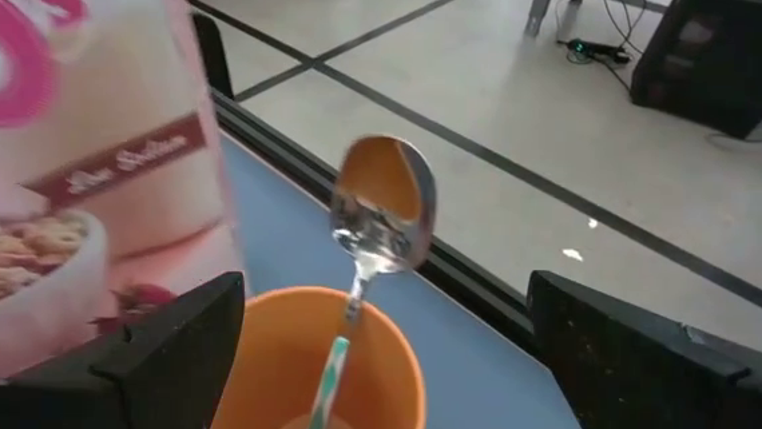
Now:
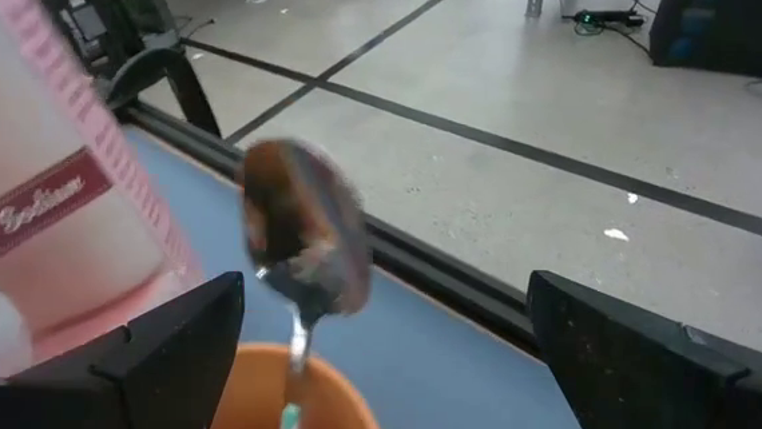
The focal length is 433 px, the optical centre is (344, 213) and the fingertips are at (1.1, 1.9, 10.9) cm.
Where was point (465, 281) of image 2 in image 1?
[469, 274]
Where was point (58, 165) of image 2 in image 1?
[170, 122]
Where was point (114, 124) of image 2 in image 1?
[209, 93]
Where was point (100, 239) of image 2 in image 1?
[183, 187]
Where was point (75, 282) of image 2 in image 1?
[154, 220]
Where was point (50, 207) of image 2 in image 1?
[157, 155]
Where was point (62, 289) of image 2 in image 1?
[143, 224]
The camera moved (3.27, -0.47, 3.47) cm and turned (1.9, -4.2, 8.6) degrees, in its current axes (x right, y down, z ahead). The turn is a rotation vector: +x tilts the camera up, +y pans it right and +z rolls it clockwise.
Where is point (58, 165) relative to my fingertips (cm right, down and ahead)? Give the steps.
Same point in image 1: (170, 122)
Lens distortion: small
With the camera's turn undone = (170, 122) rotated by (-1.9, 4.2, -8.6) degrees = (196, 163)
Parallax in x = 196 - 58 = 138 px
Pixels from centre = 196 - 344 = -148 px
Depth = (focal length · move right - pixels from centre · move ahead) / parallax = (433 · 3.27 - (-148) · 3.47) / 138 = (1415.91 - (-513.56)) / 138 = 1929.47 / 138 = 14.0 cm
Right of the camera = (x - centre x) · depth / focal length = (58 - 344) · 14.0 / 433 = -9.2 cm
Down from the camera = (y - centre y) · depth / focal length = (165 - 213) · 14.0 / 433 = -1.6 cm
From the fingertips = (right, down, depth) - fingertips = (-9.2, -1.6, 14.0) - (1.1, 1.9, 10.9) = (-10.3, -3.5, 3.1) cm
Would closing now pinch that exact spot? no
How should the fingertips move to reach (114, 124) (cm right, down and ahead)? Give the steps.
Same point in image 1: (209, 93)
Lens distortion: small
With the camera's turn undone = (209, 93) rotated by (-1.9, 4.2, -8.6) degrees = (229, 129)
Parallax in x = 229 - 114 = 115 px
Pixels from centre = 229 - 344 = -115 px
Depth = (focal length · move right - pixels from centre · move ahead) / parallax = (433 · 3.27 - (-115) · 3.47) / 115 = (1415.91 - (-399.05)) / 115 = 1814.96 / 115 = 15.8 cm
Right of the camera = (x - centre x) · depth / focal length = (114 - 344) · 15.8 / 433 = -8.4 cm
Down from the camera = (y - centre y) · depth / focal length = (124 - 213) · 15.8 / 433 = -3.2 cm
From the fingertips = (right, down, depth) - fingertips = (-8.4, -3.2, 15.8) - (1.1, 1.9, 10.9) = (-9.5, -5.1, 4.9) cm
Would closing now pinch that exact spot? no
